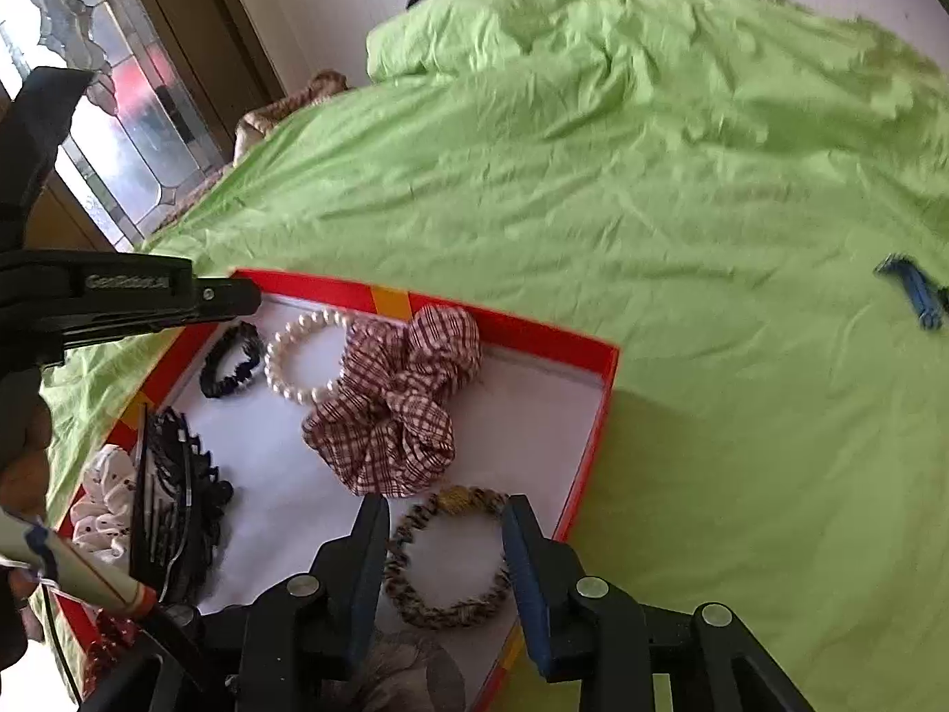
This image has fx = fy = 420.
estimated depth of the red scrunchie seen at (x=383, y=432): 178 mm
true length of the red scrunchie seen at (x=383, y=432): 96 mm
